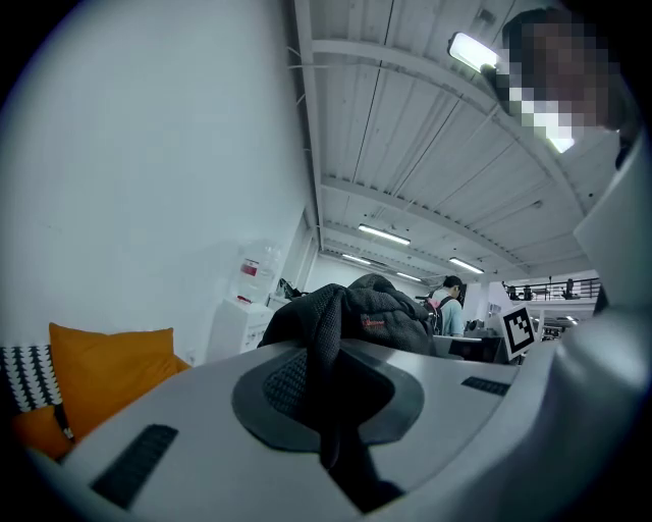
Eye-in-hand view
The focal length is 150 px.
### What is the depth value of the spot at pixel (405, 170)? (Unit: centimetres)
175.1 centimetres.

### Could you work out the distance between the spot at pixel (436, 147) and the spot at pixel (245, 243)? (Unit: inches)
86.7 inches.

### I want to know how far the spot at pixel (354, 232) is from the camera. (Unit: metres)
3.943 metres.

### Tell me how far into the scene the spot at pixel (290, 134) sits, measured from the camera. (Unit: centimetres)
127.4 centimetres.

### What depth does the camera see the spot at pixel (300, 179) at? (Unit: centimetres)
199.1 centimetres.

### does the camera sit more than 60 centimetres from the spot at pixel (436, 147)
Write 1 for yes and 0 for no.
1

